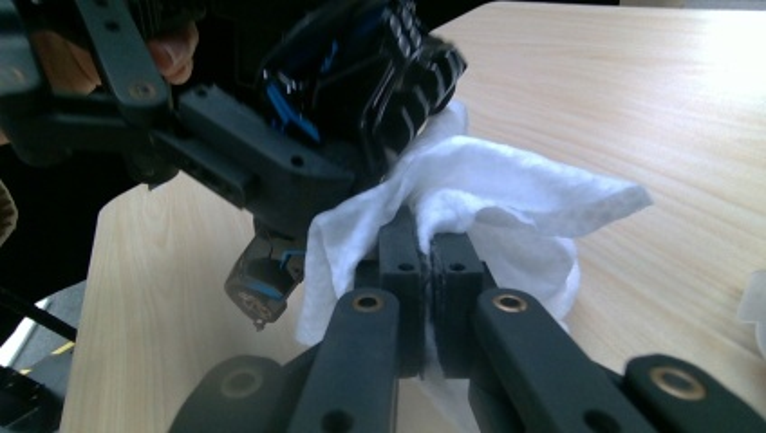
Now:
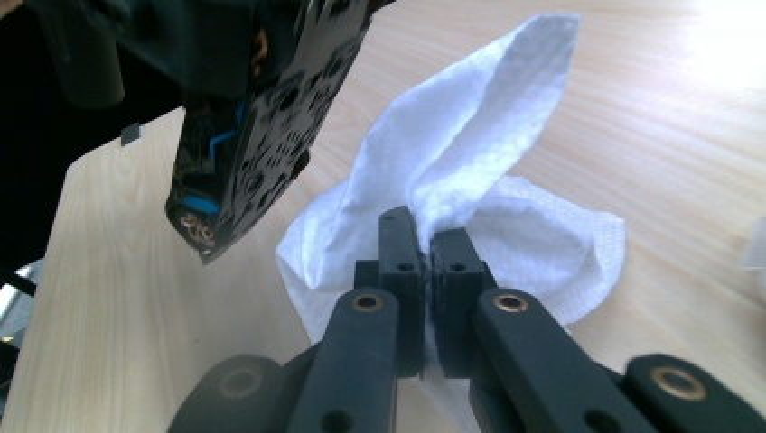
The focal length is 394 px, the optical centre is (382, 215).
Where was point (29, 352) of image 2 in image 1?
[74, 397]
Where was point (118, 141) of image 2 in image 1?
[145, 187]
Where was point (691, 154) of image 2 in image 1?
[689, 204]
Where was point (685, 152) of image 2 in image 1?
[684, 202]
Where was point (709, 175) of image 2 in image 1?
[706, 226]
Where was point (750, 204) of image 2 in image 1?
[746, 255]
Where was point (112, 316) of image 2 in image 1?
[150, 361]
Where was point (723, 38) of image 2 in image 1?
[715, 88]
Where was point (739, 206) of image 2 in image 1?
[736, 257]
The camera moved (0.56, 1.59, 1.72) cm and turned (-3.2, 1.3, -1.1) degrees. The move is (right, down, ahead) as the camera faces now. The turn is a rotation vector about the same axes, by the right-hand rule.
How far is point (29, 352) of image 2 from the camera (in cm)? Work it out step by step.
In image 1: (74, 397)
Lens distortion: small
Corrected for the turn = (74, 397) rotated by (3.2, -1.3, 1.1) degrees = (64, 368)
Parallax in x = 64 - 29 = 35 px
Pixels from centre = 64 - 382 = -318 px
Depth = (focal length × move right - pixels from centre × move ahead) / parallax = (394 × 0.56 - (-318) × 1.72) / 35 = (220.64 - (-546.96)) / 35 = 767.6 / 35 = 21.9 cm
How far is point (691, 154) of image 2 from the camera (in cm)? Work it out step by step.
In image 1: (689, 204)
Lens distortion: small
Corrected for the turn = (689, 204) rotated by (3.2, -1.3, 1.1) degrees = (676, 188)
Parallax in y = 188 - 154 = 34 px
Pixels from centre = 188 - 215 = -27 px
Depth = (focal length × move down - pixels from centre × move ahead) / parallax = (394 × 1.59 - (-27) × 1.72) / 34 = (626.46 - (-46.44)) / 34 = 672.9 / 34 = 19.8 cm
